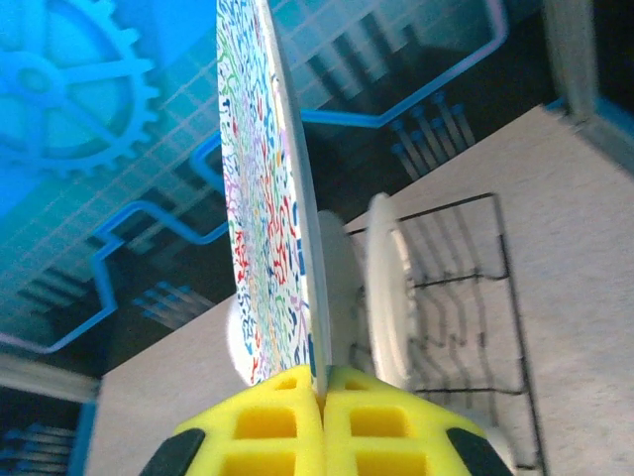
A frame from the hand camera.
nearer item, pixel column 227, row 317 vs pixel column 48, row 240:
pixel column 48, row 240
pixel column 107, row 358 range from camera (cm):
91
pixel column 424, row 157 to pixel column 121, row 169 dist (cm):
49
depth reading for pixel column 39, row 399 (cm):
87
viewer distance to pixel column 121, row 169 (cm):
58
